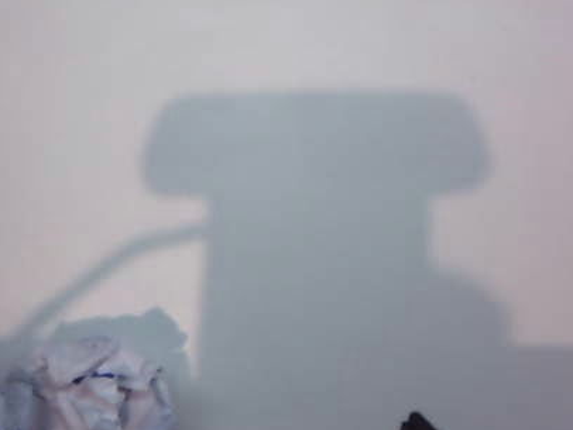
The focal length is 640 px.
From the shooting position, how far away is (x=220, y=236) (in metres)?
0.161

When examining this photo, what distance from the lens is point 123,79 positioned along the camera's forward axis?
0.536 ft

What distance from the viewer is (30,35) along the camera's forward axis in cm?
16.3

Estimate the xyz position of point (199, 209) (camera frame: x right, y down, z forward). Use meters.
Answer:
(-0.022, -0.001, 0.162)

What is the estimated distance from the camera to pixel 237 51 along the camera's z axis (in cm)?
16.6

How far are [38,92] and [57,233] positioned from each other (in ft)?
0.123

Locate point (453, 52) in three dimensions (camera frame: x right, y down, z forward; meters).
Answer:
(0.043, -0.042, 0.170)

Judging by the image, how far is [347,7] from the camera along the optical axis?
0.169 metres

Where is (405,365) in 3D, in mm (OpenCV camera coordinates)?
(29, 37, 161)

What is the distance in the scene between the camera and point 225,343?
6.25 inches

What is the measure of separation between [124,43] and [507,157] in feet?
0.337

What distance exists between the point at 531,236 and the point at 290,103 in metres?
0.069

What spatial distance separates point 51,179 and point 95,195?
1.2 cm

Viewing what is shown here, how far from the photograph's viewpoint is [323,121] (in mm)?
166

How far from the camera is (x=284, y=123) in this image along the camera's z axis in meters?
0.165

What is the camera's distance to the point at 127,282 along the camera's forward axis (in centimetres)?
15.9

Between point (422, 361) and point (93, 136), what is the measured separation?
0.100 m

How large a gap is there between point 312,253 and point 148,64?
6.5cm
